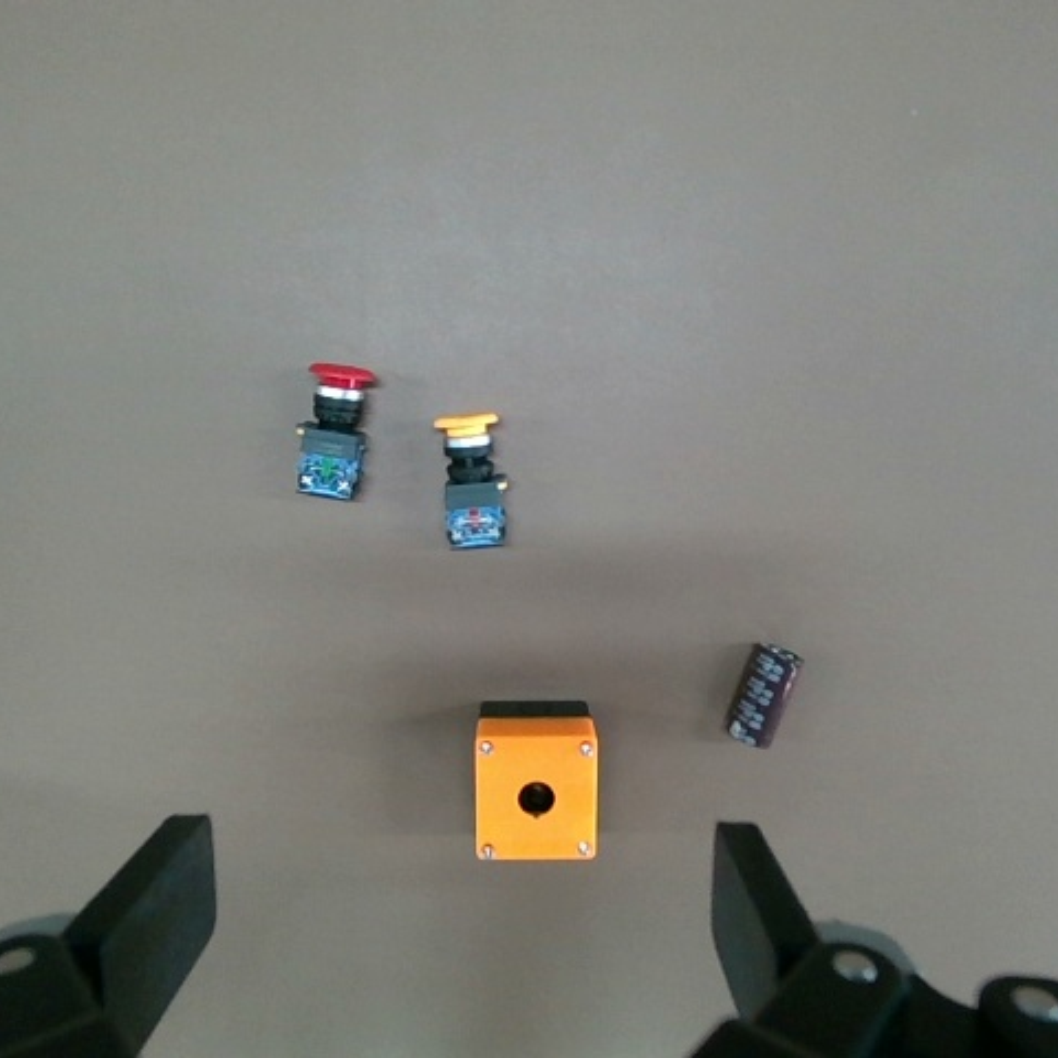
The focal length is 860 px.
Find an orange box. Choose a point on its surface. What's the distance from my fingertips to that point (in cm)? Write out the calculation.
Where the fingertips would meet: pixel (471, 843), depth ~ 16.4 cm
Orange box: pixel (534, 748), depth ~ 50.0 cm
Forward = object depth - fingertip depth = 50.0 - 16.4 = 33.6 cm
Right of the fingertips ~ 1.5 cm
Down from the fingertips ~ 6.7 cm
Distance = sqrt(forward**2 + right**2 + down**2) = sqrt(33.6**2 + 1.5**2 + 6.7**2) = 34.3 cm
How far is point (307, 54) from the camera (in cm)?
49.1
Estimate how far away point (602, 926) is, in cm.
58.7
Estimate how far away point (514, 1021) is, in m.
0.60
